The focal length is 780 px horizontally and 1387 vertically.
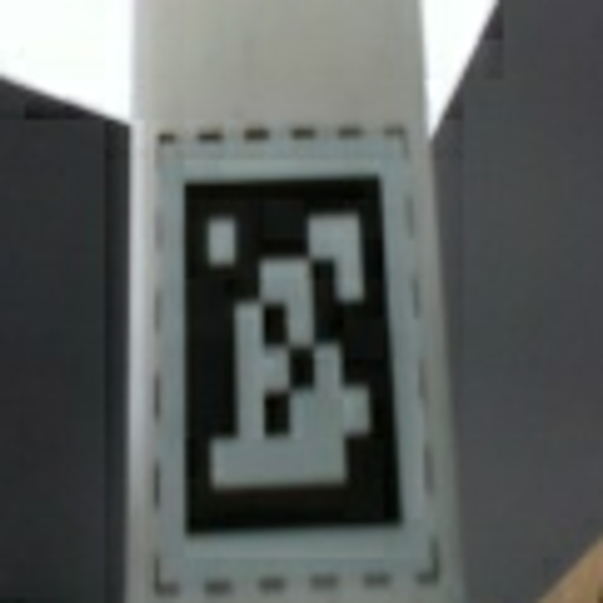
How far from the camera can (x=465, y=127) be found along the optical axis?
0.636ft

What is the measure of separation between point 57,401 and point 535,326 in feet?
0.485

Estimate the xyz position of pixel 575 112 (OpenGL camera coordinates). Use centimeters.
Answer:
(6.5, 2.5, -19.3)

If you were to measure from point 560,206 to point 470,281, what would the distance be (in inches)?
1.05

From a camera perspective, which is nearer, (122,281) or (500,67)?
(500,67)

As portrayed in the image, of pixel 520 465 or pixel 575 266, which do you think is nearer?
pixel 575 266

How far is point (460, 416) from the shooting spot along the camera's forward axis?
0.260 m

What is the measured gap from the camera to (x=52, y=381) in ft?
0.801

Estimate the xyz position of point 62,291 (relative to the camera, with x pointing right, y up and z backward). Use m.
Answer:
(-0.068, 0.002, -0.220)

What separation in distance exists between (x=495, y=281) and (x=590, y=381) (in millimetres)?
47

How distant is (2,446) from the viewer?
26.3 centimetres

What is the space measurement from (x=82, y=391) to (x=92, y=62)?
120mm

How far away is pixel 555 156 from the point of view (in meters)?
0.201

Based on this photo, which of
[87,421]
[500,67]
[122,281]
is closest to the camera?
[500,67]

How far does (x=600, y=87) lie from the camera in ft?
0.622

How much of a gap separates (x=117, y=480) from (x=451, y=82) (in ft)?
0.565

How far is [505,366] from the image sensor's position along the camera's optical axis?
0.809ft

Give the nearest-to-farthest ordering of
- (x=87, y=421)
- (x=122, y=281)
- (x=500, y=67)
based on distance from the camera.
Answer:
(x=500, y=67) < (x=122, y=281) < (x=87, y=421)

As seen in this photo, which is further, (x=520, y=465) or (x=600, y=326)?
(x=520, y=465)

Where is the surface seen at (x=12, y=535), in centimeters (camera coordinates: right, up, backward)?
(-11.1, -5.1, -29.7)

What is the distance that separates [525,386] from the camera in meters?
0.253

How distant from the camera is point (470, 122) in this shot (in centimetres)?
19.3

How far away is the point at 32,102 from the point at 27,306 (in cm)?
5.2
